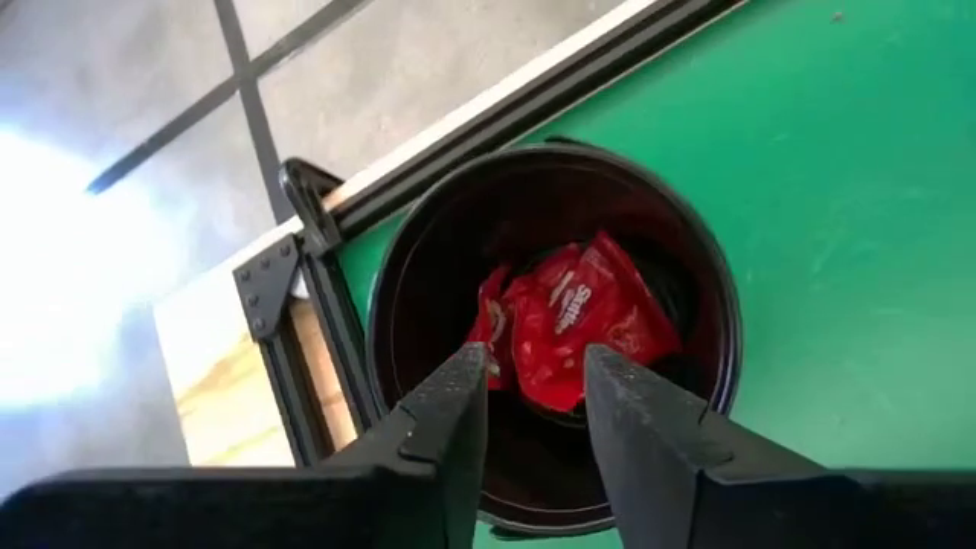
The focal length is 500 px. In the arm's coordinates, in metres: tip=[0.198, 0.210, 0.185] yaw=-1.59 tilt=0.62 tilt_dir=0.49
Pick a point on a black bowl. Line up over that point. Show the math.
Black bowl: at (712, 290)
Spot straight below the gripper: (620, 368)
Offset right in the picture ≈ 0.044 m
Offset up in the picture ≈ 0.027 m
Picture right, in the arm's axes = (cos(yaw), sin(yaw)) = (cos(-1.59), sin(-1.59)) = (-0.019, -1.000)
Picture up, in the arm's axes = (-sin(yaw), cos(yaw)) = (1.000, -0.019)
Move = offset right × picture right + offset up × picture up = 0.044 × (-0.019, -1.000) + 0.027 × (1.000, -0.019) = (0.026, -0.045) m
Goal = tip + move = (0.198, 0.210) + (0.026, -0.045) = (0.224, 0.165) m
Distance to move = √(0.026² + (-0.045)²) = 0.052 m
Already lined up (within 0.02 m)? 0.052 ≥ 0.02, so no
